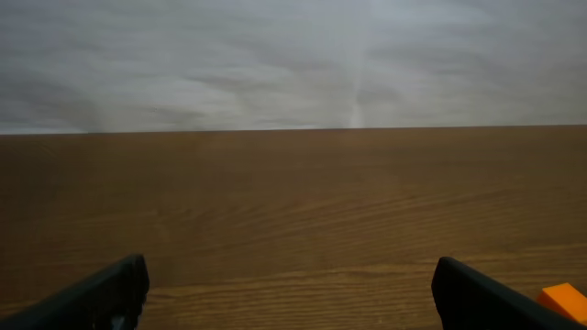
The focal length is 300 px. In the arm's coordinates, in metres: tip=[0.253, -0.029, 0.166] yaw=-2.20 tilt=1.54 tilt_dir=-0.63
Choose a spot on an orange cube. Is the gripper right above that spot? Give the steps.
Orange cube: at (564, 300)
Where the gripper would land: below the image
Offset right in the image ~ 0.203 m
Offset up in the image ~ 0.088 m
Image right, in the arm's axes = (cos(yaw), sin(yaw)) = (cos(-2.20), sin(-2.20)) = (-0.589, -0.808)
Image up, in the arm's axes = (-sin(yaw), cos(yaw)) = (0.808, -0.589)
Move = offset right * image right + offset up * image up = 0.203 * (-0.589, -0.808) + 0.088 * (0.808, -0.589) = (-0.048, -0.216) m
Target = tip + move = (0.253, -0.029) + (-0.048, -0.216) = (0.205, -0.245) m
Length of the move = sqrt((-0.048)**2 + (-0.216)**2) = 0.221 m
Lined up (within 0.02 m)? 0.221 >= 0.02, so no
